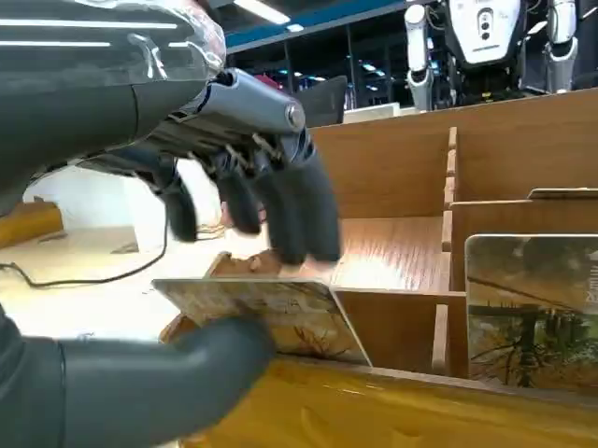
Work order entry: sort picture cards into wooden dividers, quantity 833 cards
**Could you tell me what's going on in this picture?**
A dark robotic hand is reaching around a card with a picture on it at a wooden box split into compartments, with another picture card on the right and a white and black robot in the background.

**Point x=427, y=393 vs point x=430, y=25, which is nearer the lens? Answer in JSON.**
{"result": "point x=427, y=393"}

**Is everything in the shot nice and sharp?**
No, the robot hand's fingers look blurry.

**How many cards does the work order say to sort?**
The work order says to sort 833 cards.

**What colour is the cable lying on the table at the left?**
Black

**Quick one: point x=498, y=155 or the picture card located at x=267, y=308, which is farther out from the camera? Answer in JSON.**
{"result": "point x=498, y=155"}

